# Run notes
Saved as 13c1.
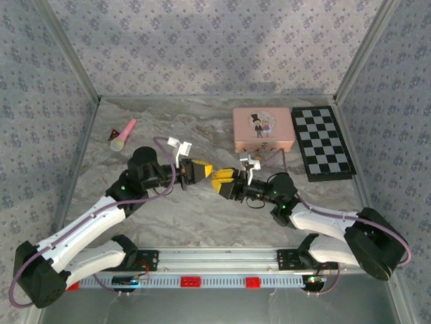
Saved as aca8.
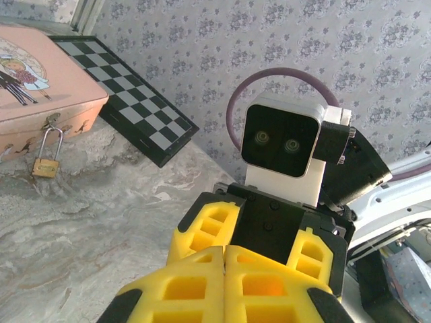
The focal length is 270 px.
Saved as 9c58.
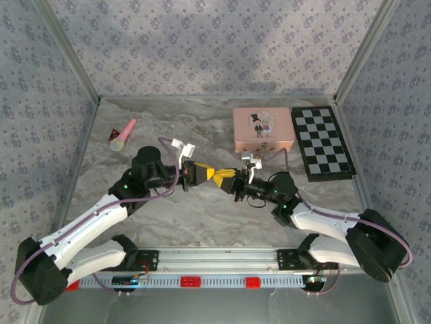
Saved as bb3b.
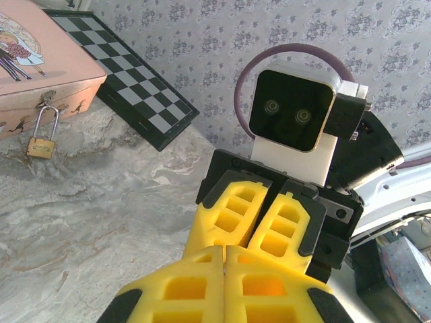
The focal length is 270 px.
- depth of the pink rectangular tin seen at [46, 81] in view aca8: 390 millimetres
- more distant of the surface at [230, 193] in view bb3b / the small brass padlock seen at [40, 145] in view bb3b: the small brass padlock seen at [40, 145] in view bb3b
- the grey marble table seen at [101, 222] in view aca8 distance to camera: 393 millimetres
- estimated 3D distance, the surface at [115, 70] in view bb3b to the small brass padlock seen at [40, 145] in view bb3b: 256 millimetres
